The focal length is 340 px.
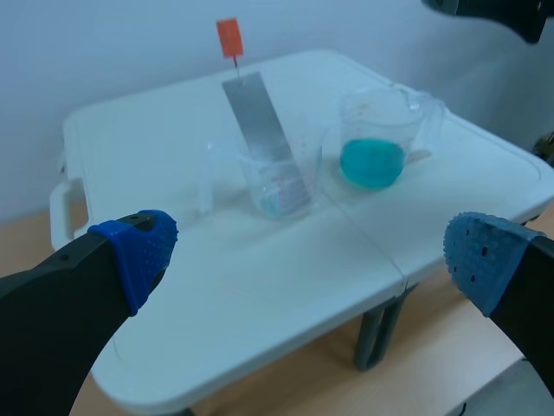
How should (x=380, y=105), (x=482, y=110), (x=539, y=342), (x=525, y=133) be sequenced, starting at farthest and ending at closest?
(x=525, y=133) → (x=482, y=110) → (x=380, y=105) → (x=539, y=342)

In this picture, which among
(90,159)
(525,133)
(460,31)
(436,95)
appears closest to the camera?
(90,159)

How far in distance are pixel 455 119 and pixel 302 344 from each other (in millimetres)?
422

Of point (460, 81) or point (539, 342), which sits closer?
point (539, 342)

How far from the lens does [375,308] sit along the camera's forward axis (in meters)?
0.347

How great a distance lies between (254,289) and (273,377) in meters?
0.220

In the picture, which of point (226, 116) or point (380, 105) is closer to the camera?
point (380, 105)

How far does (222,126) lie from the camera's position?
0.525m

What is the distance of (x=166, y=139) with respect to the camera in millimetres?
505

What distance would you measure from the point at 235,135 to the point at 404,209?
0.265 meters

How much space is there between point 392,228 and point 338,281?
0.301ft

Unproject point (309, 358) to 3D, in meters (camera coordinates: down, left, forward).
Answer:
(0.206, -0.042, 0.485)

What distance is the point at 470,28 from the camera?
1048mm

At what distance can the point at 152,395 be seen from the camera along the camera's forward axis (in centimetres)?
24.6

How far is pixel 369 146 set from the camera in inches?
14.98

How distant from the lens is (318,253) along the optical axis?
33.9 cm

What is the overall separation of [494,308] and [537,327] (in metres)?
0.011

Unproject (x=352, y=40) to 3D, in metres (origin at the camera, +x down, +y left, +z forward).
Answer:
(-0.451, -0.189, 0.874)

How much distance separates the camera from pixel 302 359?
48.4cm

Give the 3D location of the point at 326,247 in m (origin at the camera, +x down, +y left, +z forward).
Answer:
(0.033, -0.047, 0.344)

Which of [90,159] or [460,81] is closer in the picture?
[90,159]

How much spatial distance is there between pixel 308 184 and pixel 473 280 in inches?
10.76

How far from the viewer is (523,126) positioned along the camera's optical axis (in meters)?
1.663
